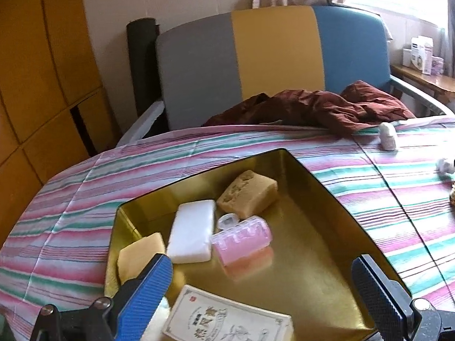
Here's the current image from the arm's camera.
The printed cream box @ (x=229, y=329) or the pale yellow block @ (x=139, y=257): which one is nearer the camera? That would be the printed cream box.
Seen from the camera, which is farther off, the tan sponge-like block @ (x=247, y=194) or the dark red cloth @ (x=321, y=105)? It's the dark red cloth.
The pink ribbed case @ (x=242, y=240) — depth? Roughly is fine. About 24 centimeters from the camera.
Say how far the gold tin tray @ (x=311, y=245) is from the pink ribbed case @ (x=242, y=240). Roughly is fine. I get 9 centimeters.
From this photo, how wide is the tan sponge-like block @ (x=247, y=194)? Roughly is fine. Somewhere near 7 centimeters.
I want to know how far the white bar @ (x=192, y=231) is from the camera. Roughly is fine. 28 centimeters or so.
